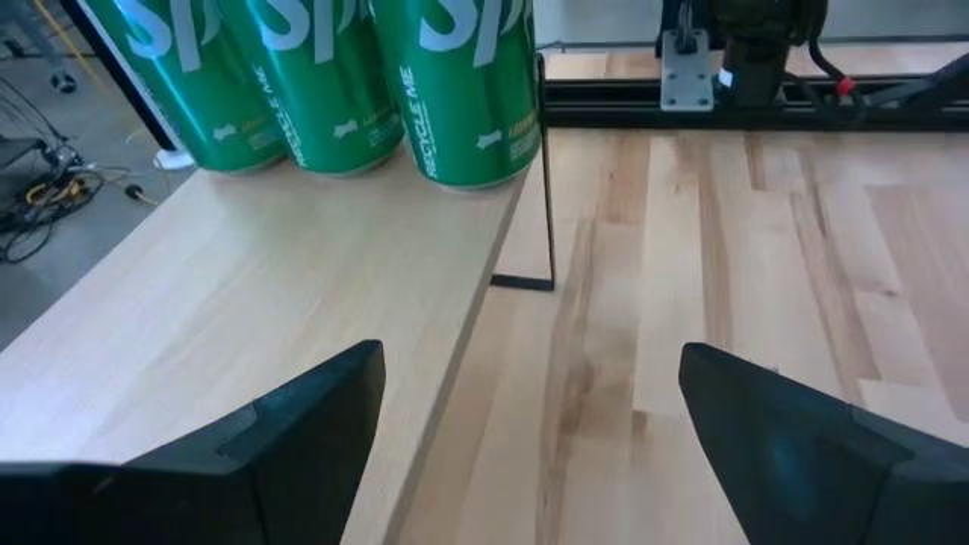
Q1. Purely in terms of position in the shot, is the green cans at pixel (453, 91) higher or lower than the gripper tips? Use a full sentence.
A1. In the shot, the green cans at pixel (453, 91) appears higher than the gripper tips.

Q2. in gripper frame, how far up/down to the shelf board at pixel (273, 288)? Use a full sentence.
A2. For the arm to point straight at the shelf board at pixel (273, 288), its up/down shift in the tool frame is 2.1cm down.

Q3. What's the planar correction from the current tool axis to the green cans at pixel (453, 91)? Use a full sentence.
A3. Aligning the claw with the green cans at pixel (453, 91) in the gripper frame takes 2.5cm left and 5.8cm up.

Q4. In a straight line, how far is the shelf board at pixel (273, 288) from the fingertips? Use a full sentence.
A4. Right now, the shelf board at pixel (273, 288) is 14.6cm from the gripper tips.

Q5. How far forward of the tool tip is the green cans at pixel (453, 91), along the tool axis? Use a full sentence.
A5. Only counting the approach direction, the green cans at pixel (453, 91) is forward of the fingertip plane by 11.5cm.

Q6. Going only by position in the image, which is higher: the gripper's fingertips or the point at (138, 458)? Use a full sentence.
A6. In the image, the gripper's fingertips appear higher than the point at (138, 458).

